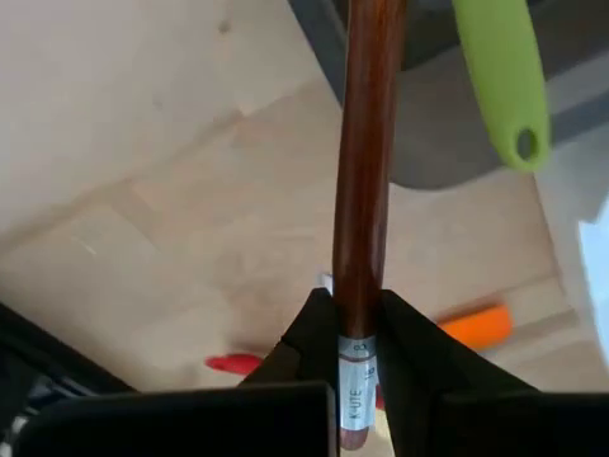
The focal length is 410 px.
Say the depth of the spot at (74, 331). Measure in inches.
roughly 12.6 inches
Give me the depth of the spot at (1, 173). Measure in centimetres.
roughly 22.8 centimetres
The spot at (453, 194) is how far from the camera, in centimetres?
roughly 23.5 centimetres
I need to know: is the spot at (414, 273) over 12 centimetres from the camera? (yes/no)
yes
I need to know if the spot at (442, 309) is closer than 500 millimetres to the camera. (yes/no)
yes
